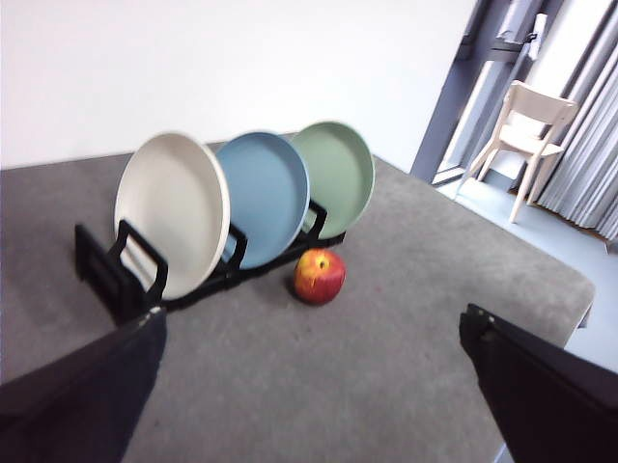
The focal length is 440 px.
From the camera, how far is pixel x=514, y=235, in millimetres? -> 972 millimetres
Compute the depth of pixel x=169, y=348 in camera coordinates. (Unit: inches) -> 19.8 inches
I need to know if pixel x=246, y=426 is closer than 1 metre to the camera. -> yes
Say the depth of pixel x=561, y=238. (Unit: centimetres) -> 289.7 centimetres
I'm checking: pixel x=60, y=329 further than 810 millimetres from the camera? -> no
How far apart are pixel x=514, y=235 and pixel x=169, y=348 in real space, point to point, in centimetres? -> 77.5 centimetres
